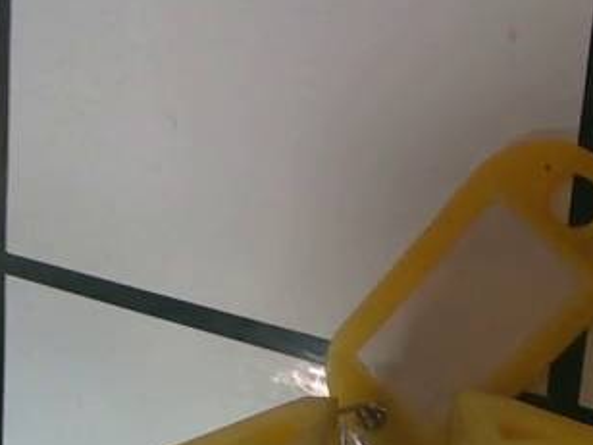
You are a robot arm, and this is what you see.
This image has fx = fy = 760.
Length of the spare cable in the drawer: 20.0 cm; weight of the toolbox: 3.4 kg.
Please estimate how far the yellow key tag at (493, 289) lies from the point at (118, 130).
6.4 cm.
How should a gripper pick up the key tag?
Grip it gently by its plastic edges
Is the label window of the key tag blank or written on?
It looks blank
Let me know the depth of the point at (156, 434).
12.8 cm.
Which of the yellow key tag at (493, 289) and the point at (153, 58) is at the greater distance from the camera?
The point at (153, 58).
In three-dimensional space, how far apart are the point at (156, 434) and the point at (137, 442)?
0.5 cm.
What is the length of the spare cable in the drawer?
20.0 cm
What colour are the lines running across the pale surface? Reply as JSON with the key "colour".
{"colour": "black"}
